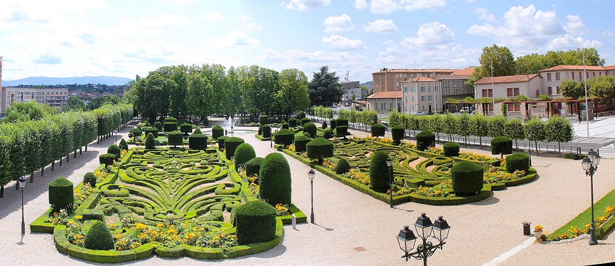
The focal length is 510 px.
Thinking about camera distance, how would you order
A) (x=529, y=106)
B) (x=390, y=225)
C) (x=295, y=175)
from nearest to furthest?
(x=390, y=225) → (x=295, y=175) → (x=529, y=106)

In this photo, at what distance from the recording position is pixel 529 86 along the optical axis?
77125 mm

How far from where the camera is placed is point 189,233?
1766 cm

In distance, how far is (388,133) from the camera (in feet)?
198

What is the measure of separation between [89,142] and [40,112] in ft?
94.2

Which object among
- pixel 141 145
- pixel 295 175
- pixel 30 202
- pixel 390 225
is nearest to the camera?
pixel 390 225

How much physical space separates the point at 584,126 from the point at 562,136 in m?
24.5

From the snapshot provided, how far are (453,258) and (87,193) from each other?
1794 cm

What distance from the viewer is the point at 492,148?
117 feet

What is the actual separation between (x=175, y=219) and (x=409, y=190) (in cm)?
1146

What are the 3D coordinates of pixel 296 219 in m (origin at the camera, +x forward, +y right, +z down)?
(20.80, -0.45, 3.51)

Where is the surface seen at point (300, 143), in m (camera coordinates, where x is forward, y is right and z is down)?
(41.16, -0.59, 0.82)

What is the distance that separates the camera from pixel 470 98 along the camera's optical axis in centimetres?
7206

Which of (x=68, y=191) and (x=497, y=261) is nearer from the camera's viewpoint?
(x=497, y=261)

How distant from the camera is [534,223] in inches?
773

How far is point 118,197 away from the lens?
25359mm

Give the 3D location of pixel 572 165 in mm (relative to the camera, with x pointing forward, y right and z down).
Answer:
(32562, 16894, 2064)

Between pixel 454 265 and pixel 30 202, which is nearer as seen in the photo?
pixel 454 265

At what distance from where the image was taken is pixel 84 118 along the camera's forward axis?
44.3 m

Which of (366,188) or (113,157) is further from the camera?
(113,157)

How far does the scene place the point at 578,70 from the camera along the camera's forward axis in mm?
78875

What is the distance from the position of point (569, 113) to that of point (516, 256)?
6699 cm

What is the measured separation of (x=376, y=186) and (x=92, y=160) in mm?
24869
